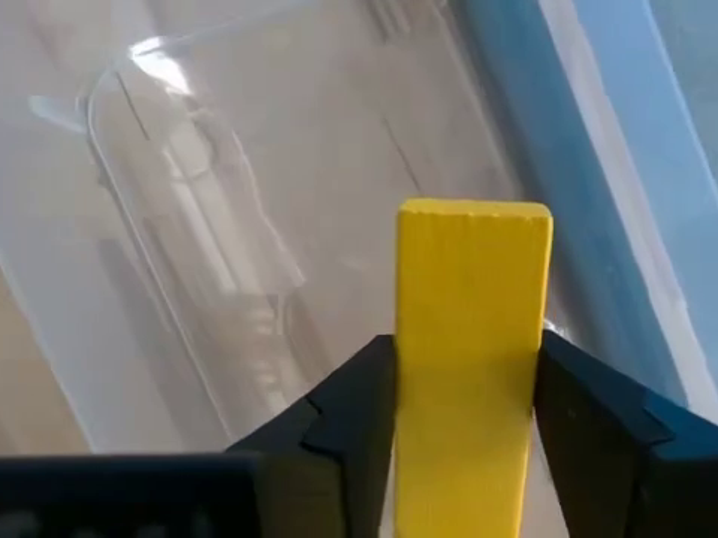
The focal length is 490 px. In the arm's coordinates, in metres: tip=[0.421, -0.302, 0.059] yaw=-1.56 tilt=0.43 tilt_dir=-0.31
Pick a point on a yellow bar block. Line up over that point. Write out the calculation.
Yellow bar block: at (473, 284)
Spot straight below the gripper: (465, 353)
Offset right in the image ≈ -0.002 m
Offset up in the image ≈ 0.015 m
Image right, in the arm's axes = (cos(yaw), sin(yaw)) = (cos(-1.56), sin(-1.56)) = (0.011, -1.000)
Image up, in the arm's axes = (-sin(yaw), cos(yaw)) = (1.000, 0.011)
Move = offset right * image right + offset up * image up = -0.002 * (0.011, -1.000) + 0.015 * (1.000, 0.011) = (0.015, 0.002) m
Goal = tip + move = (0.421, -0.302) + (0.015, 0.002) = (0.436, -0.300) m
Length of the move = sqrt(0.015^2 + 0.002^2) = 0.015 m
Lined up before the move (within 0.02 m)? 0.015 < 0.02, so yes
